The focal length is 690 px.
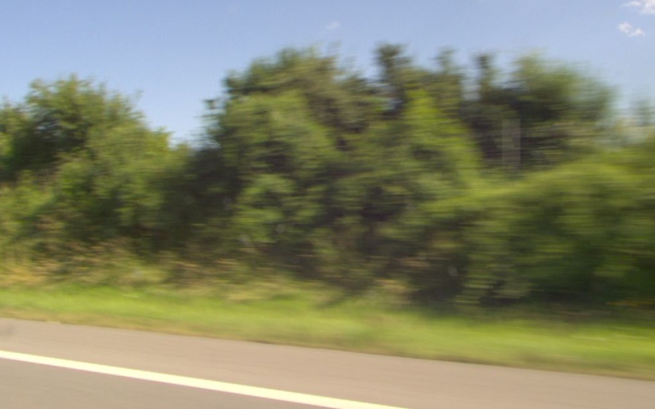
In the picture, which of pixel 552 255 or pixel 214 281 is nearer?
pixel 552 255

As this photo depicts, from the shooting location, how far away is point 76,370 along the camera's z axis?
775 cm

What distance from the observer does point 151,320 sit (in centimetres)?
1173

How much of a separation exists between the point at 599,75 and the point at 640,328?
704cm

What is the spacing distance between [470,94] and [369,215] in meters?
4.70

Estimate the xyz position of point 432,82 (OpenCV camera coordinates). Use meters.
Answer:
(2.57, -2.84, 16.81)

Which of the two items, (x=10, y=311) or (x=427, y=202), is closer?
(x=427, y=202)

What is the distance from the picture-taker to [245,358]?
8.49 m

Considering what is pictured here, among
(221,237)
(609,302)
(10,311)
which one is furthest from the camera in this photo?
(221,237)

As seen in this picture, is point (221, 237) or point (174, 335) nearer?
point (174, 335)

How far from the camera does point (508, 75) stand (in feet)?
50.3

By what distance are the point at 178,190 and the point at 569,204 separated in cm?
960

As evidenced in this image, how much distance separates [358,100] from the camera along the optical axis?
59.1ft

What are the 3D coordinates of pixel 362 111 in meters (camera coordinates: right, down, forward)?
(0.92, -2.34, 18.14)

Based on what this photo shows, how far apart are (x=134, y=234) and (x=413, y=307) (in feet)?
28.4

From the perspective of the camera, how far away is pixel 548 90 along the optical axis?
15.7 meters

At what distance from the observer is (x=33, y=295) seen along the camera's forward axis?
1718 centimetres

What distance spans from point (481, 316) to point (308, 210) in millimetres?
4457

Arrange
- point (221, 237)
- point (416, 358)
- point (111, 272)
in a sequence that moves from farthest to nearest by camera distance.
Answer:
point (111, 272) > point (221, 237) > point (416, 358)

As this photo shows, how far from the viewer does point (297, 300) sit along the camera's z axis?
1354 cm

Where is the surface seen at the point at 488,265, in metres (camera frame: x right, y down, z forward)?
(2.69, 0.98, 11.34)

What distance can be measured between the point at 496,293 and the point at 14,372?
24.7 feet

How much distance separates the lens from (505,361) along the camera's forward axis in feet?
26.7
